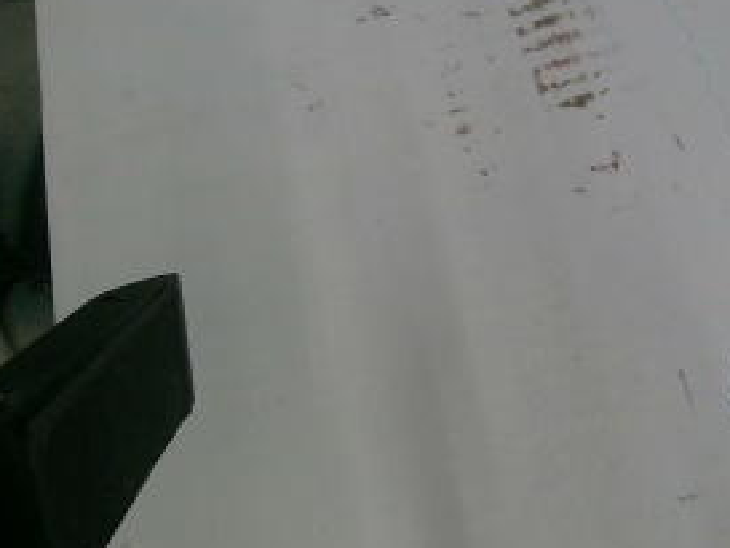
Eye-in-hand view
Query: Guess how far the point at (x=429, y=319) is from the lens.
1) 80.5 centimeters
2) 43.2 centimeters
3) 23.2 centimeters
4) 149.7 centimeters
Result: 3) 23.2 centimeters
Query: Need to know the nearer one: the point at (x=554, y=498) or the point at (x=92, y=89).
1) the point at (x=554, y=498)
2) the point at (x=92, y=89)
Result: 1) the point at (x=554, y=498)
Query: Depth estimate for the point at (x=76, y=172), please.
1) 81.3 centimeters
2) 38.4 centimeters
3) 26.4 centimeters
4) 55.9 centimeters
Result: 3) 26.4 centimeters
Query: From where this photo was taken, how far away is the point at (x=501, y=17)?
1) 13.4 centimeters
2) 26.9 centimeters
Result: 2) 26.9 centimeters
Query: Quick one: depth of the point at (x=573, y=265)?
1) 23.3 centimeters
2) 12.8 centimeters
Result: 1) 23.3 centimeters
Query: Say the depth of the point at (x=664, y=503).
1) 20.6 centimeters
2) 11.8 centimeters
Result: 1) 20.6 centimeters
